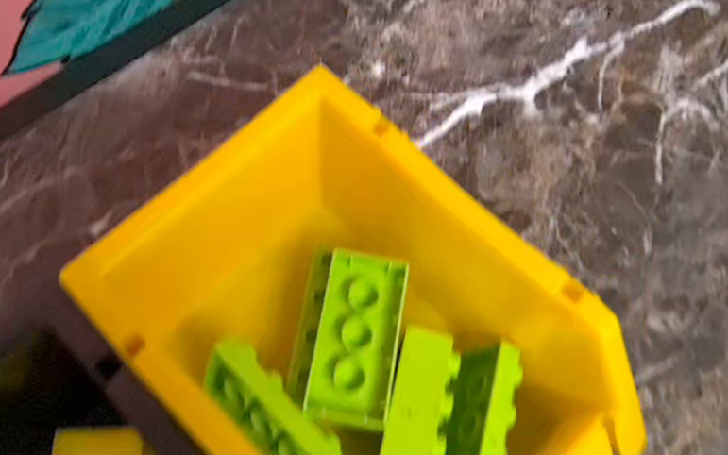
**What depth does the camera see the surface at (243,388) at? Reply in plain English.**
The z-distance from the camera to the surface at (243,388) is 23.9 centimetres.

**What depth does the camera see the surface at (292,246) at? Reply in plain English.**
The z-distance from the camera to the surface at (292,246) is 29.6 centimetres.

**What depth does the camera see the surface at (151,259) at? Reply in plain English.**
The z-distance from the camera to the surface at (151,259) is 22.2 centimetres.

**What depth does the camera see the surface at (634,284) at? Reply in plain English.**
The z-distance from the camera to the surface at (634,284) is 30.2 centimetres.

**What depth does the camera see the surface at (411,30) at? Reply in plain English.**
The z-distance from the camera to the surface at (411,30) is 36.1 centimetres.

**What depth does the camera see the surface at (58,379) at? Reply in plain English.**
The z-distance from the camera to the surface at (58,379) is 22.4 centimetres.

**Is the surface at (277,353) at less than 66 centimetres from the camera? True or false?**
true

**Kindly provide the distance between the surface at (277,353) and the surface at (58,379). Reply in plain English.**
The distance from the surface at (277,353) to the surface at (58,379) is 8.7 centimetres.

